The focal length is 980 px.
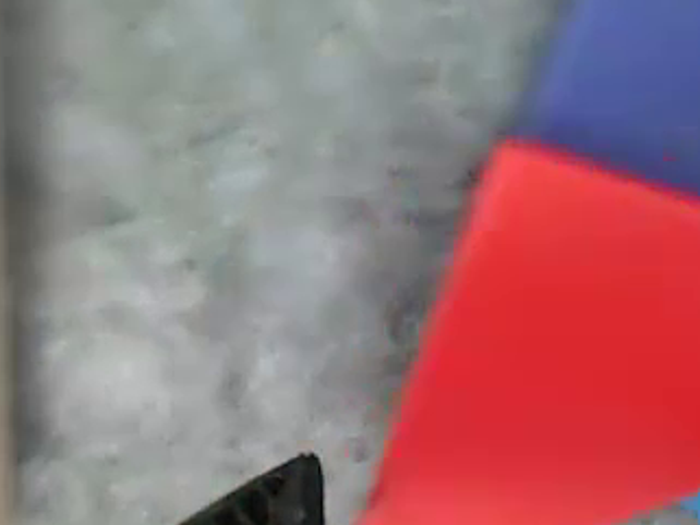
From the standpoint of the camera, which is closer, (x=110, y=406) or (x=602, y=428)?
(x=602, y=428)

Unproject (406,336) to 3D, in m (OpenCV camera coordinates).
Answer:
(0.007, 0.010, 0.129)

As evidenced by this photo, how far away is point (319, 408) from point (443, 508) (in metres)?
0.02

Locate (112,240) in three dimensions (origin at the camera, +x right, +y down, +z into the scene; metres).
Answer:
(-0.030, -0.003, 0.128)

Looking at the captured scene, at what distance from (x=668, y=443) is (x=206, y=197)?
63mm

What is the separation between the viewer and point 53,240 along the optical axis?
0.13 metres

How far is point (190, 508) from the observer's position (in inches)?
5.45

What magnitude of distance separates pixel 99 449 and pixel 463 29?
0.07 meters

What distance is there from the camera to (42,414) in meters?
0.14

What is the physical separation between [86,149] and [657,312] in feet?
0.23

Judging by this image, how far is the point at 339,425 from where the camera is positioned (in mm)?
133

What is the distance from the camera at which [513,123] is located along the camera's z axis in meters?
0.12

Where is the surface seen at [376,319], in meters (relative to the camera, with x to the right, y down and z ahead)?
(0.003, 0.007, 0.128)

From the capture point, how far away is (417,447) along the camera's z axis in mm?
115

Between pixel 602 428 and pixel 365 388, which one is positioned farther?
pixel 365 388

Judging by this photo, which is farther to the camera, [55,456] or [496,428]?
[55,456]

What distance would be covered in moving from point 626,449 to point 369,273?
0.04 meters

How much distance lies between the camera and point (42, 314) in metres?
0.13

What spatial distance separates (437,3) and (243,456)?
0.213ft

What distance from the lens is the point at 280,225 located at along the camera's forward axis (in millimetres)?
126

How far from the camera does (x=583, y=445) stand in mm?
111
